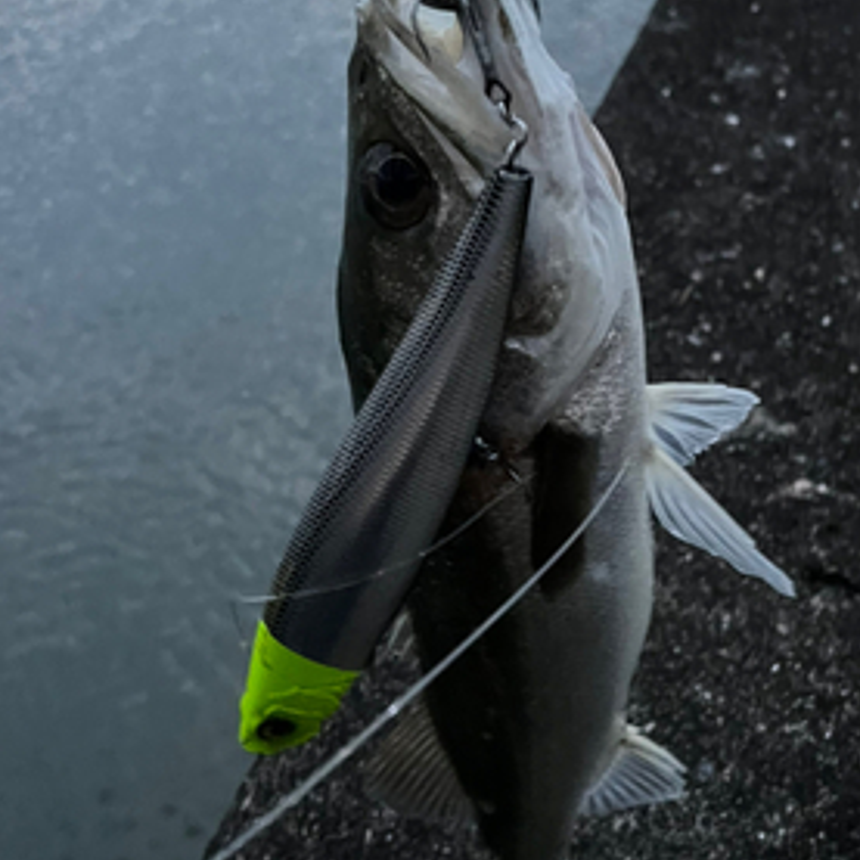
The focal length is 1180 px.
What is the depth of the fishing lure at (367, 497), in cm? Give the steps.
Opposite edges: (529, 174), (243, 746)
Real span ~ 13.3 cm
Span in pixels = sqrt((529 - 243)**2 + (746 - 174)**2) = 640 px
Depth = focal length * real span / span in pixels = 1180 * 13.3 / 640 = 24.5 cm
